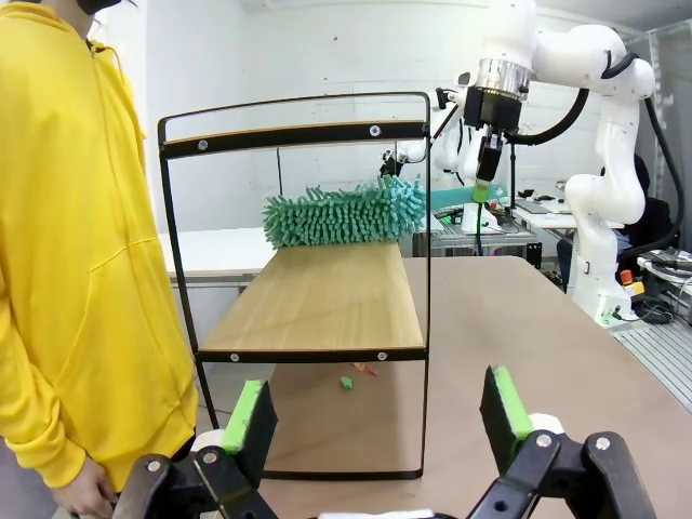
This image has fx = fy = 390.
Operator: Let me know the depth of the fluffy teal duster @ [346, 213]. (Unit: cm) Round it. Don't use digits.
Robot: Sixty-one centimetres.
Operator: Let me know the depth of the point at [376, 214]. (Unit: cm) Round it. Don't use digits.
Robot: Sixty-one centimetres.
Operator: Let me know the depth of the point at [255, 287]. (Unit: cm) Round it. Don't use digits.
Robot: Forty-seven centimetres.
